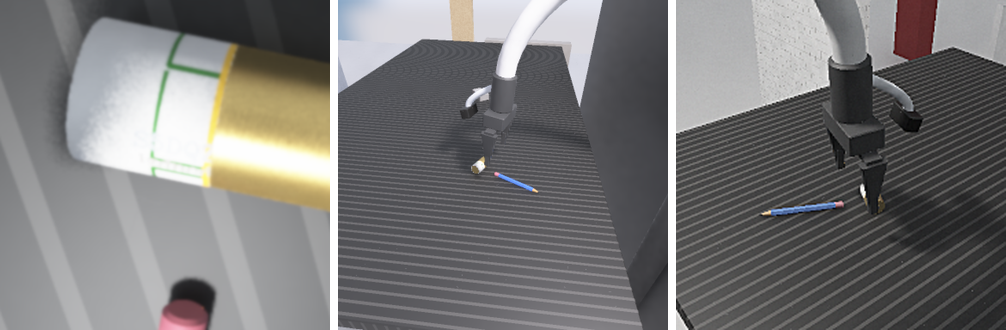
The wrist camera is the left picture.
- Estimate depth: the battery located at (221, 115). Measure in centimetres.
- I'd say 11.7 centimetres.
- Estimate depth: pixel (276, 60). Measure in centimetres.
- I'd say 12.1 centimetres.
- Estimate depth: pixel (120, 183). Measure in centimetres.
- I'd say 15.2 centimetres.
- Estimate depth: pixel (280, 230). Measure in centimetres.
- I'd say 14.8 centimetres.
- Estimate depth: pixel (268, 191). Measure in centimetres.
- I'd say 12.3 centimetres.
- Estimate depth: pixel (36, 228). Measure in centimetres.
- I'd say 15.9 centimetres.
